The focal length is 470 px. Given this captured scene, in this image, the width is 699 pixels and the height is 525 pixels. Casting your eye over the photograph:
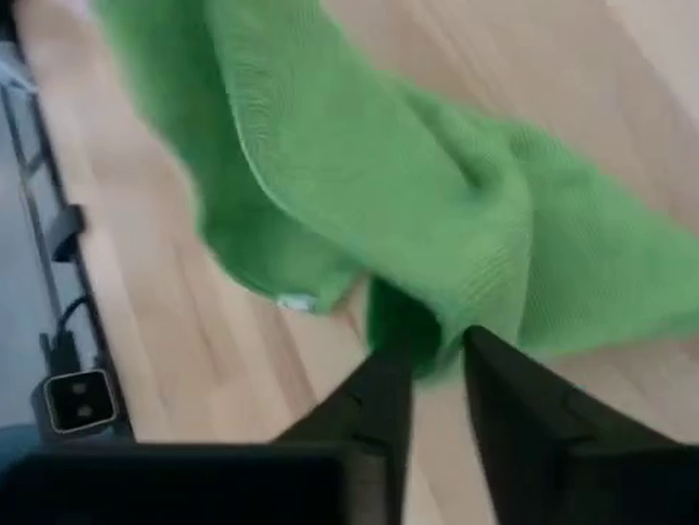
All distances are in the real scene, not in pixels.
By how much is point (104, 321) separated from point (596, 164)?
391 millimetres

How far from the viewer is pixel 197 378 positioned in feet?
1.13

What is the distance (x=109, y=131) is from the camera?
1.366 feet

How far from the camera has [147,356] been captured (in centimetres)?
37.7

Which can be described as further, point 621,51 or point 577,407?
point 621,51

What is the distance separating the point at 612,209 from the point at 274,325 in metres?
0.21

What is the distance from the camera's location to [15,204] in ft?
1.67

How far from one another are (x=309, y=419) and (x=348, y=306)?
206mm

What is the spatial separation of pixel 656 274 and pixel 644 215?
25 mm

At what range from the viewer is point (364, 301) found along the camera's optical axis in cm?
26.3

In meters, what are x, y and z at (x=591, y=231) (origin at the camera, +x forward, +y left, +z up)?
(0.178, -0.096, 0.012)

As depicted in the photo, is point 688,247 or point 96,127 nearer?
point 688,247

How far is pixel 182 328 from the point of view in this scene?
1.162ft

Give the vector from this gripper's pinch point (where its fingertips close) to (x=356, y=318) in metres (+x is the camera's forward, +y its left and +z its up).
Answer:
(0.159, 0.016, -0.013)

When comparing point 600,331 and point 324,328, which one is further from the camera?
point 324,328

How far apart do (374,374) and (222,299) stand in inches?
10.54

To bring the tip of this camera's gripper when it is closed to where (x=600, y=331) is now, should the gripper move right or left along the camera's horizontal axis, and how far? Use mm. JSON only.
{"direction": "right", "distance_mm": 78}

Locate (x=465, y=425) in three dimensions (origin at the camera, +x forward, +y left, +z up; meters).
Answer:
(0.230, -0.058, -0.081)

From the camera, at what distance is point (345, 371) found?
0.27 m

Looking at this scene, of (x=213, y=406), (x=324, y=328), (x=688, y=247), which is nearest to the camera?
(x=688, y=247)

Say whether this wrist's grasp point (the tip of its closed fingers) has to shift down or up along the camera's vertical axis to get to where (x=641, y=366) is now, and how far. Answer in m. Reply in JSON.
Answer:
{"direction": "down", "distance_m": 0.025}

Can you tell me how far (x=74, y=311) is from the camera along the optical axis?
0.43 meters

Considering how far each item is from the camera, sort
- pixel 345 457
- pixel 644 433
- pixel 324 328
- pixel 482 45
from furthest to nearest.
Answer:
pixel 324 328, pixel 482 45, pixel 644 433, pixel 345 457

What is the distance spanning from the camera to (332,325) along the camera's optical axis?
27.7 centimetres

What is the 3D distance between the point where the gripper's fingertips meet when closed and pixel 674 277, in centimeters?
11.6

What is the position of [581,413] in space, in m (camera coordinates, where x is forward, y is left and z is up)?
(0.063, -0.032, -0.021)
